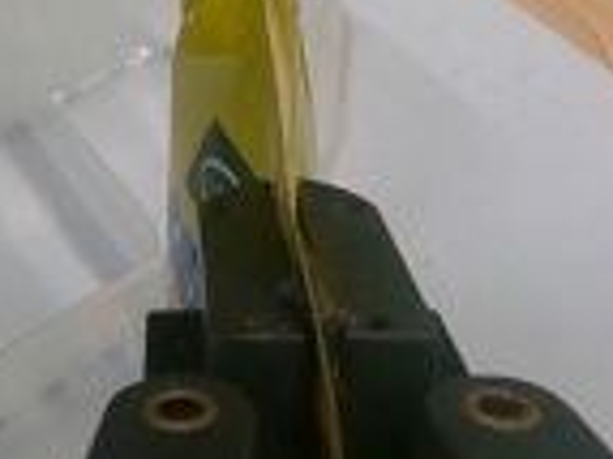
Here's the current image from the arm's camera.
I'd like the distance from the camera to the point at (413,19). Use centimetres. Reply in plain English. In camera coordinates, the point at (413,19) has a depth of 44.5 centimetres.
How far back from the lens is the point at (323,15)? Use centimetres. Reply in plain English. From where the picture was taken, the point at (323,15) is about 32.8 centimetres away.
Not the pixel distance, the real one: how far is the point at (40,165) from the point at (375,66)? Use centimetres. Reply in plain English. The Euclidean distance from the point at (40,165) to the point at (375,66) measures 15.7 centimetres.
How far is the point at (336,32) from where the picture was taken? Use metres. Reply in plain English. In this image, the depth of the point at (336,32) is roughly 0.328 metres.
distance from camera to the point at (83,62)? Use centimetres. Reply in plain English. The point at (83,62) lies at roughly 40.8 centimetres from the camera.
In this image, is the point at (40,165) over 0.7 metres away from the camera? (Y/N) N.
